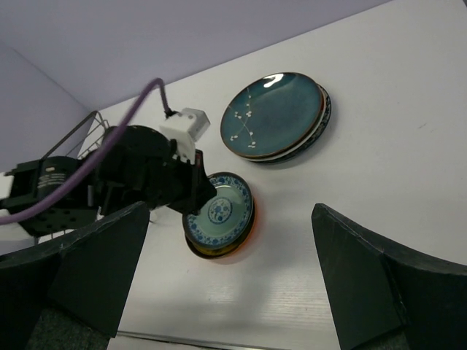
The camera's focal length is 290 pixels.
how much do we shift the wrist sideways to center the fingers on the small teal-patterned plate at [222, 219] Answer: That's 2.7 cm to the left.
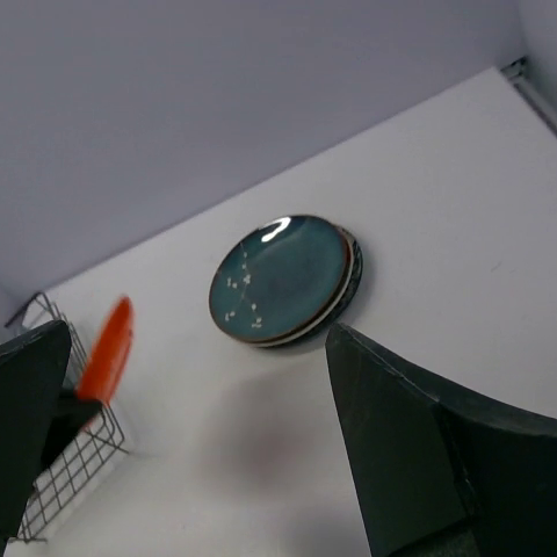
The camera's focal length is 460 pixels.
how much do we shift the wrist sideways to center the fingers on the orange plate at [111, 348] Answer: That's 9.7 cm to the left.
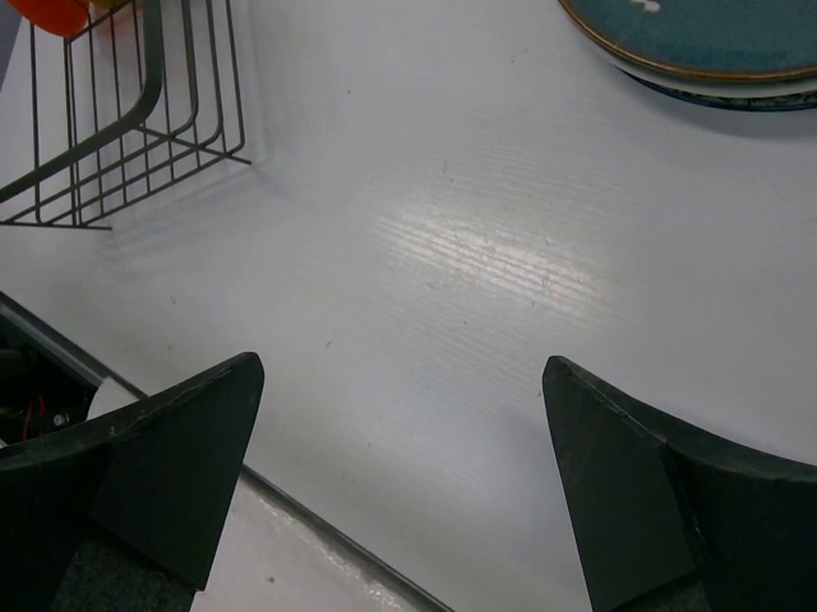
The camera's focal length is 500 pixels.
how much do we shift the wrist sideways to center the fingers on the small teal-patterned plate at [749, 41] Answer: That's 15.1 cm to the right.
